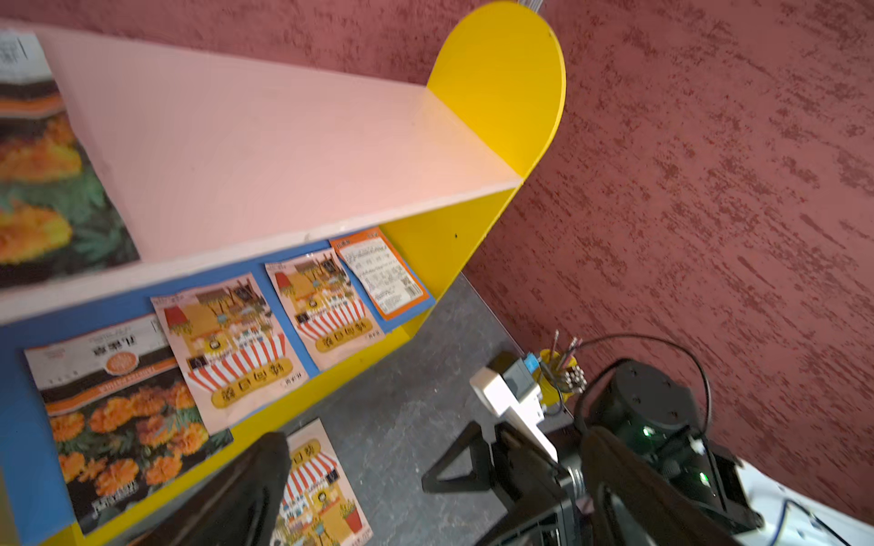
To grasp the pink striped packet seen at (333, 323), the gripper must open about 4 in.
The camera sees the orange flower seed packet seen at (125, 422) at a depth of 12 in.
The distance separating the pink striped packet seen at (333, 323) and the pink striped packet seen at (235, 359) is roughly 5 in.
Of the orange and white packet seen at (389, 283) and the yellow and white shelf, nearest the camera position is the yellow and white shelf.
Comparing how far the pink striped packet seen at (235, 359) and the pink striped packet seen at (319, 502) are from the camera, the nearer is the pink striped packet seen at (235, 359).
